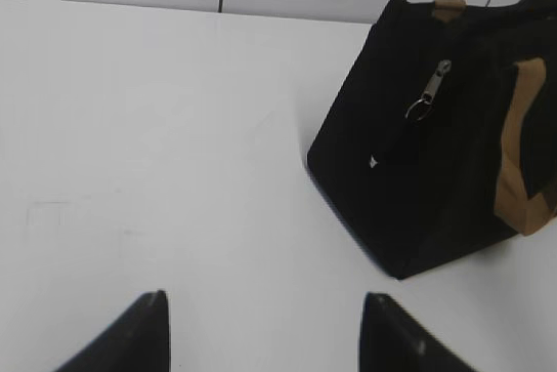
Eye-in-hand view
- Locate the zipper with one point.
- <431, 90>
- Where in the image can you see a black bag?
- <410, 188>
